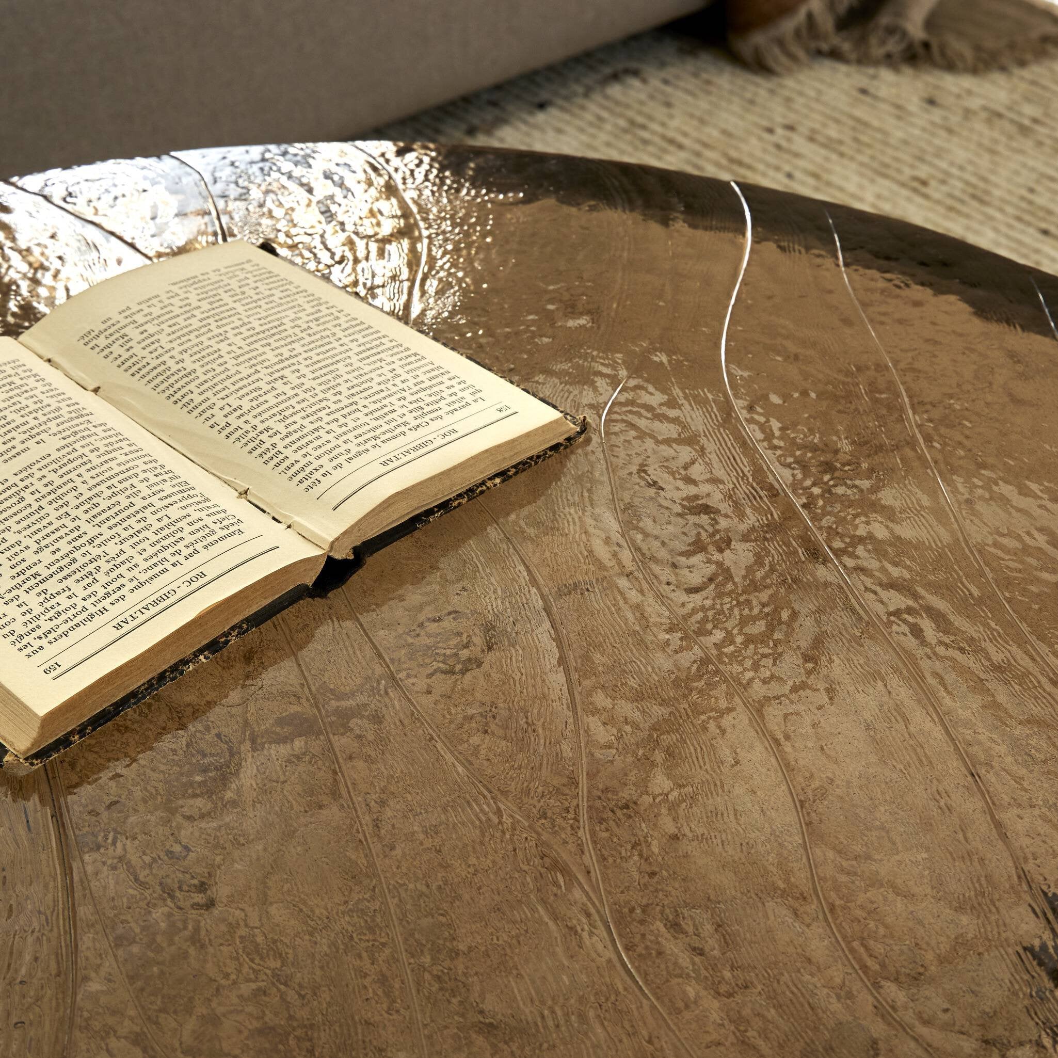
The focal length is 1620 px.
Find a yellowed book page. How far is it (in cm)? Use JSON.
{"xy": [283, 382], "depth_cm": 59.6}
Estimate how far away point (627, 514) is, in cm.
57.7
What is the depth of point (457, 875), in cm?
47.8
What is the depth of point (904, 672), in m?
0.53
